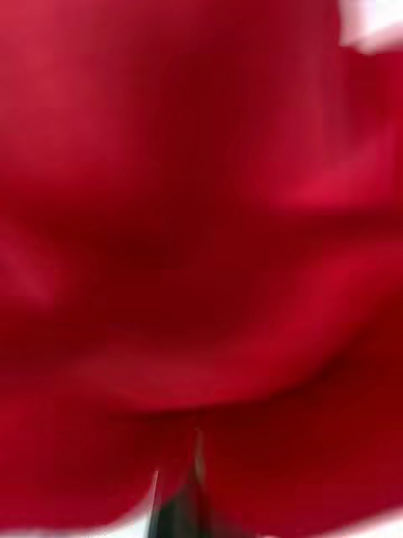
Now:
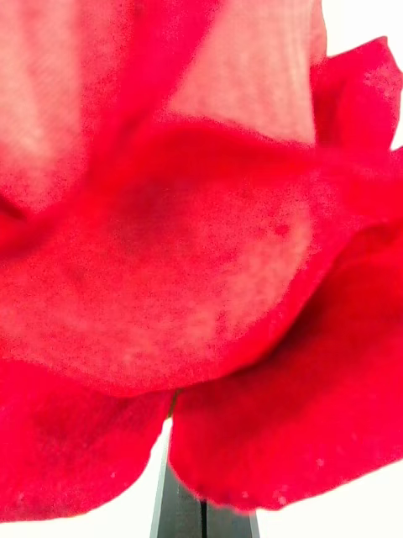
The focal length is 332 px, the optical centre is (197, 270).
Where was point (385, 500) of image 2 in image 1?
out of view
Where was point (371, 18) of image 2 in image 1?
out of view
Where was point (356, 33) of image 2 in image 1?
out of view
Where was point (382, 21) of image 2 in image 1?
out of view
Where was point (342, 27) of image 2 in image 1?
out of view
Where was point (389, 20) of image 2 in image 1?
out of view
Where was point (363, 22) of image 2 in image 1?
out of view
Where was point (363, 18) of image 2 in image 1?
out of view
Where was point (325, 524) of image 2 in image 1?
out of view
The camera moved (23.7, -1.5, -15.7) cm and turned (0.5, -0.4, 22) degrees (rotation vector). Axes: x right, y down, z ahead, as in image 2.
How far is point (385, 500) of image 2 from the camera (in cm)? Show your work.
Same point in image 1: out of view, so can't triangulate
Depth by eye ≈ 29.6 cm
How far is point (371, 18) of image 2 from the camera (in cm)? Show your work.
Same point in image 1: out of view, so can't triangulate
Depth by eye ≈ 23.0 cm
